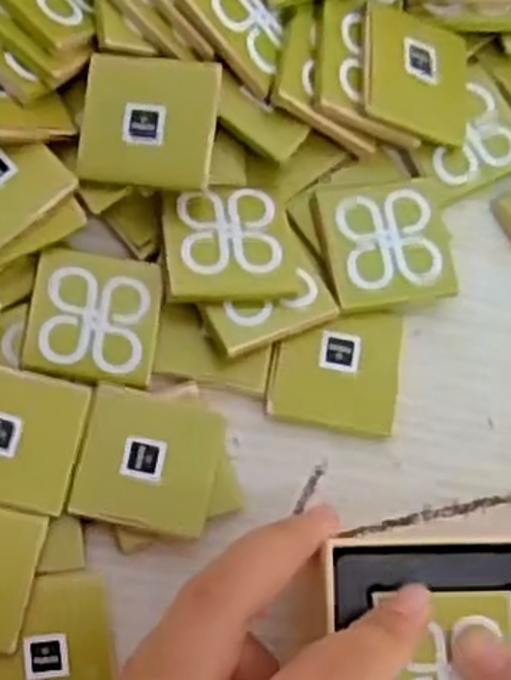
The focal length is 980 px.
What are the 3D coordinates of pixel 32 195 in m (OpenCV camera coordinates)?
(-0.060, -0.039, 0.266)

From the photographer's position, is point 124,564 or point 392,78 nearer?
point 124,564

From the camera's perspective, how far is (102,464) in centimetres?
25.5

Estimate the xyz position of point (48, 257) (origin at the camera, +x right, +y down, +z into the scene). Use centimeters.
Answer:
(-5.7, -2.3, 27.1)

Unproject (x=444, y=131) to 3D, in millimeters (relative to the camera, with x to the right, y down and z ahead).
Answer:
(54, -59, 301)

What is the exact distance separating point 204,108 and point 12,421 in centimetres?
10.0

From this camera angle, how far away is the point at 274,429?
275mm

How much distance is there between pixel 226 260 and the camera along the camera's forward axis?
27.4 cm

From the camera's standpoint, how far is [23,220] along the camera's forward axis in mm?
264

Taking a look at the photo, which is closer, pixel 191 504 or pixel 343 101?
pixel 191 504

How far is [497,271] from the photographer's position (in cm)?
30.0

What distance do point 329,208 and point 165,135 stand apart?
2.02 inches

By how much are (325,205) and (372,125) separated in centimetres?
2.6

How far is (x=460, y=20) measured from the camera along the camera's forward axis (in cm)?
31.3

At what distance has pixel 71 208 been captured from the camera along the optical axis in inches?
10.71

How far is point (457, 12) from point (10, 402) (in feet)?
0.578

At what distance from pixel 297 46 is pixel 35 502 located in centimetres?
14.8

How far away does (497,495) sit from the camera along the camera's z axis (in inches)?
11.17

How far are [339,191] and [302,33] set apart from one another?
0.045 m

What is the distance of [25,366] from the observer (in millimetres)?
260

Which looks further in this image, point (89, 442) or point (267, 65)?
point (267, 65)
